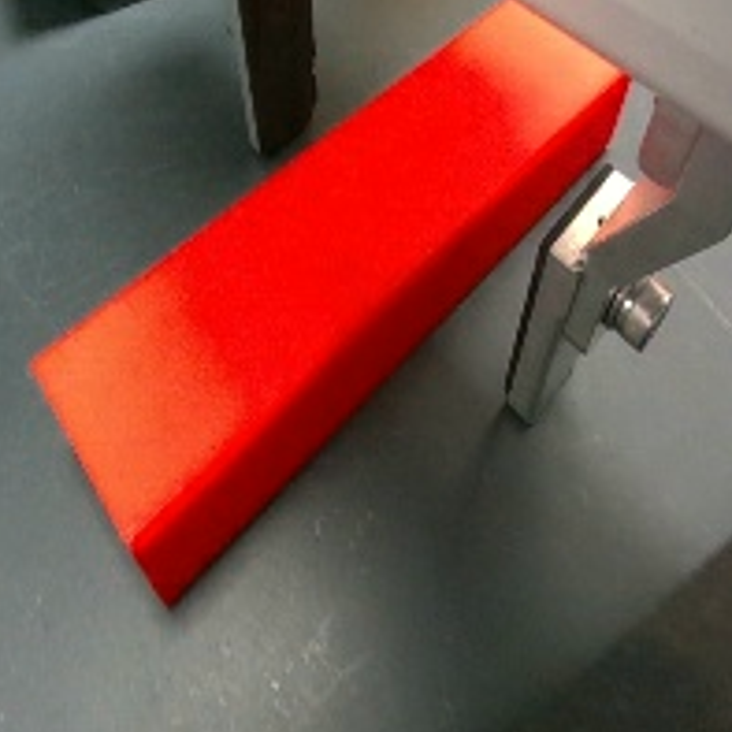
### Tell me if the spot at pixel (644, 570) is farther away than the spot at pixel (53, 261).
No

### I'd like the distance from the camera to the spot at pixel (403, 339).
Approx. 12.9 cm

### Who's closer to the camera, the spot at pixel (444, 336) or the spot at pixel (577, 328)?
The spot at pixel (577, 328)

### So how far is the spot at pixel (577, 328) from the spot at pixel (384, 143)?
Approx. 5.4 cm

